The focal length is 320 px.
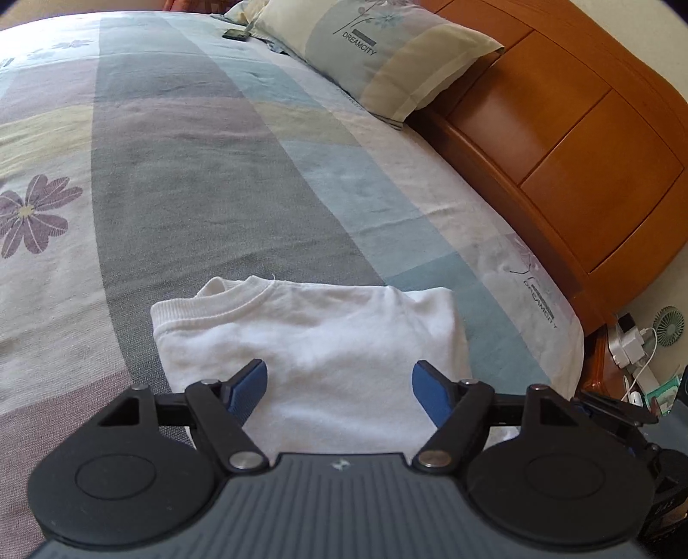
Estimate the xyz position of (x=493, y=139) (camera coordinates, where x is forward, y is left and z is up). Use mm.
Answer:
(646, -368, 363)

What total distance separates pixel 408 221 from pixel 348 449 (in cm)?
32.3

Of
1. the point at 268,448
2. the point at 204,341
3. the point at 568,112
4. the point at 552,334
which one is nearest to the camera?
the point at 268,448

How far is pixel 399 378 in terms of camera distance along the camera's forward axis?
0.22m

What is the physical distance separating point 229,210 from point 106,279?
0.430 ft

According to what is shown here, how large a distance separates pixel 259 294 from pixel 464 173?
67.1 centimetres

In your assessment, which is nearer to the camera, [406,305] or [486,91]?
[406,305]

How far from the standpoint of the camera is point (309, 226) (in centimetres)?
31.6

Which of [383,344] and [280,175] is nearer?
[383,344]

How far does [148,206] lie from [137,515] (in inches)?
10.30

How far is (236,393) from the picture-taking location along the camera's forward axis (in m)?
0.11

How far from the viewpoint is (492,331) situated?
36.2cm

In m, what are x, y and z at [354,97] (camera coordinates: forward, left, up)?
(0.663, -0.034, 0.457)

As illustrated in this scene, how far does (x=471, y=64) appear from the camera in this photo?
0.57 metres

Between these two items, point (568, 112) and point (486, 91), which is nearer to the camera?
point (568, 112)

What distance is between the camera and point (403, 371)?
8.74 inches

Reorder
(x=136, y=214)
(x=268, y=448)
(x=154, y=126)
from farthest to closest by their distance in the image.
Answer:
(x=154, y=126)
(x=136, y=214)
(x=268, y=448)

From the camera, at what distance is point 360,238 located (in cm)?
34.4

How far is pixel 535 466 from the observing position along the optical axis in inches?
2.04

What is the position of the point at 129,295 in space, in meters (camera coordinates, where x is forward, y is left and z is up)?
(0.188, 0.147, -0.003)

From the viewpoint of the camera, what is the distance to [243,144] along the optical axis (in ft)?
1.15

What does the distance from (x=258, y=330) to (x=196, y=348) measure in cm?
4.5

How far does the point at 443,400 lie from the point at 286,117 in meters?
0.48
